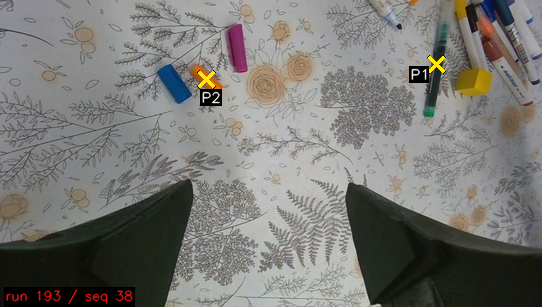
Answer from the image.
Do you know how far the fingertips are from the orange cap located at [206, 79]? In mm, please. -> 140 millimetres
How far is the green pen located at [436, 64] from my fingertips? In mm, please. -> 302 millimetres
